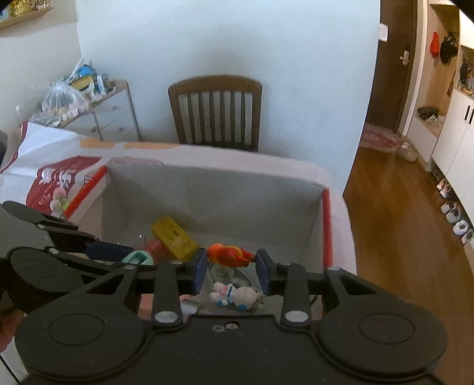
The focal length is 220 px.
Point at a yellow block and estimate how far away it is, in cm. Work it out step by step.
Location: (166, 230)
Edges: (166, 247), (183, 229)
Size in pixels = sqrt((183 - 166)^2 + (247 - 229)^2) = 25 px
Real size ≈ 3.1 cm
Depth = focal length * real size / size in pixels = 220 * 3.1 / 25 = 27.3 cm
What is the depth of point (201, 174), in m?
0.24
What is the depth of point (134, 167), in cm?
25.7
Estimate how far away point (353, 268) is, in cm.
25.5
